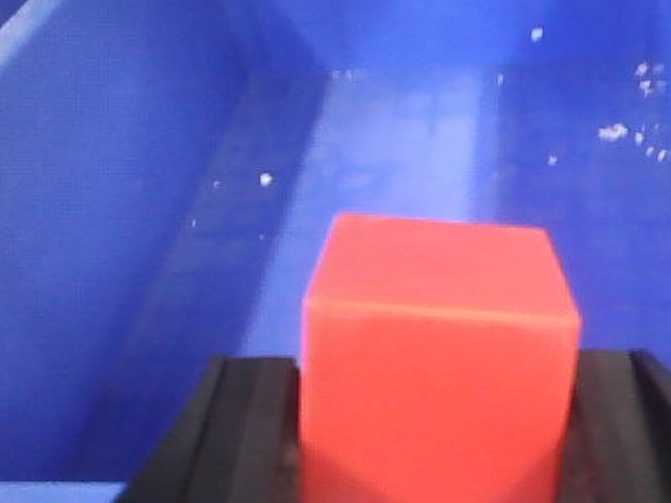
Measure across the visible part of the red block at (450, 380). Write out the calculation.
Real span ~ 3.4 cm
Endpoints: (301, 370), (571, 389)
Apparent span = sqrt((571 - 301)**2 + (389 - 370)**2) = 271 px
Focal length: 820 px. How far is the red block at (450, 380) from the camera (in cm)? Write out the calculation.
Depth = focal length * real span / apparent span = 820 * 3.4 / 271 = 10.3 cm
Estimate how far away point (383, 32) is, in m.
0.610
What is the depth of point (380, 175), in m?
0.537
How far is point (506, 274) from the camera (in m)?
0.110
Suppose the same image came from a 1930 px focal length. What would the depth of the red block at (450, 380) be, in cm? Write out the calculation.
Depth = focal length * real span / apparent span = 1930 * 3.4 / 271 = 24.2 cm
